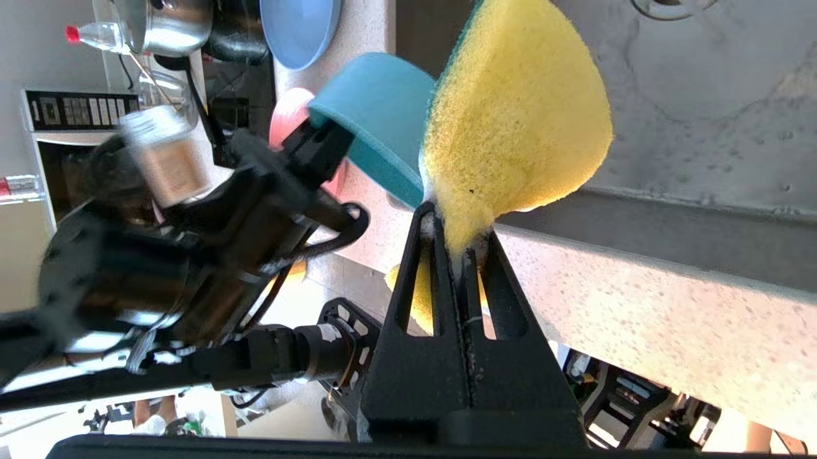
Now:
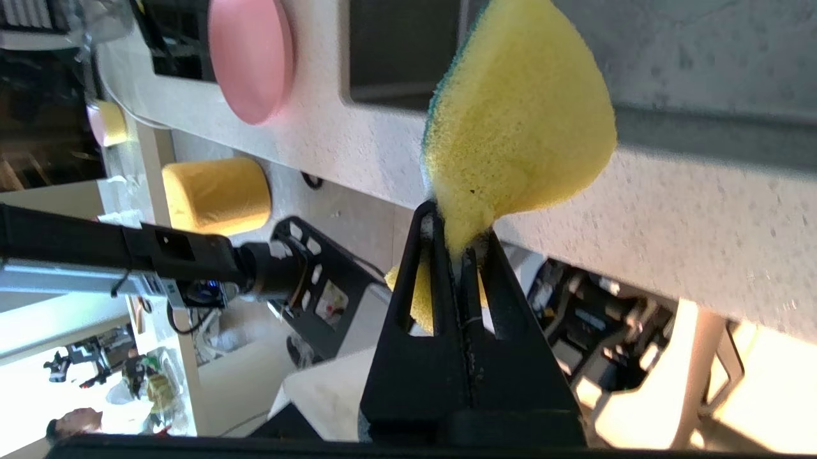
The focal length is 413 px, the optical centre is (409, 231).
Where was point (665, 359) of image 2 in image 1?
[717, 432]
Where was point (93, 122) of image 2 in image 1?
hidden
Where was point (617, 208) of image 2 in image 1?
[652, 318]
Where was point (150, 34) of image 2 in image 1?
[213, 131]
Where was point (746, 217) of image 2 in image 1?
[776, 336]
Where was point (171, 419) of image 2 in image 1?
out of view
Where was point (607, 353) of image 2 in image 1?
[655, 422]
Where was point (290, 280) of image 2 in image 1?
[339, 361]
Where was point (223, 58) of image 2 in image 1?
hidden
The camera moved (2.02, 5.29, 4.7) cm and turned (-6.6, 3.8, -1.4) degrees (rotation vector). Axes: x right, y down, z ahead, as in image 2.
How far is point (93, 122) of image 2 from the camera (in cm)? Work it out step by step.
In image 1: hidden, so can't triangulate
Depth ~ 107.4 cm
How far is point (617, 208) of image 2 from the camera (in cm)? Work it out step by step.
In image 1: (652, 318)
Lens distortion: small
With the camera's turn undone = (652, 318) rotated by (6.6, -3.8, 1.4) degrees = (611, 272)
Shift in y = 272 - 208 = 64 px
Pixels from centre = 272 - 231 = 41 px
Depth = (focal length * move down - pixels from centre * move ahead) / shift = (413 * 5.29 - 41 * 4.7) / 64 = (2184.77 - 192.7) / 64 = 1992.07 / 64 = 31.1 cm
